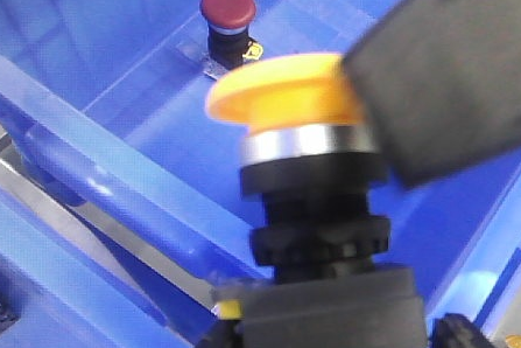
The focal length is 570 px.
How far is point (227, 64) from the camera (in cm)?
46.9
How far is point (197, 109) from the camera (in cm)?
44.9
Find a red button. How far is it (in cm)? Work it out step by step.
Location: (227, 6)
Endpoints: (201, 7), (255, 7)
Size in pixels = 255 − 201 = 54 px
Physical size ≈ 4.1 cm
Distance = focal length × physical size ÷ size in pixels = 570 × 4.1 ÷ 54 = 43.3 cm
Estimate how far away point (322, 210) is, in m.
0.112
